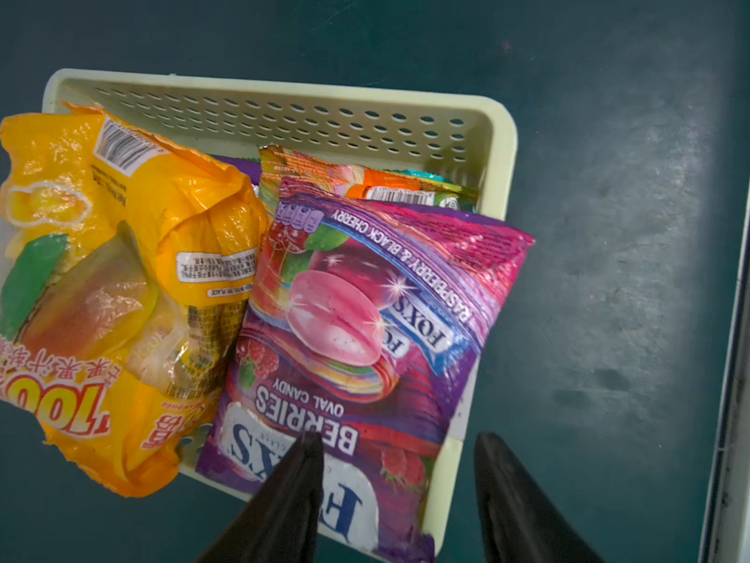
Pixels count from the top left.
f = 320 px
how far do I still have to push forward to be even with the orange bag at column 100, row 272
7.1 cm.

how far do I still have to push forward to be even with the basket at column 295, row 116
13.2 cm.

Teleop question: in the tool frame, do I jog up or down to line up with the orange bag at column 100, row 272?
Up.

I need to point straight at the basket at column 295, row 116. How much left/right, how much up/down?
Left by 5.8 cm, up by 8.1 cm.

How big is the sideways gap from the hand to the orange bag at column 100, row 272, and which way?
Left by 14.2 cm.

